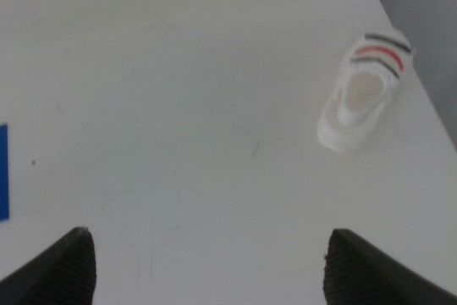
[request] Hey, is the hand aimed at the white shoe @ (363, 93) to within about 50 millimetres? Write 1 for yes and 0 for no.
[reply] 0
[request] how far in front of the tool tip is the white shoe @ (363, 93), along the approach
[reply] 0.196 metres
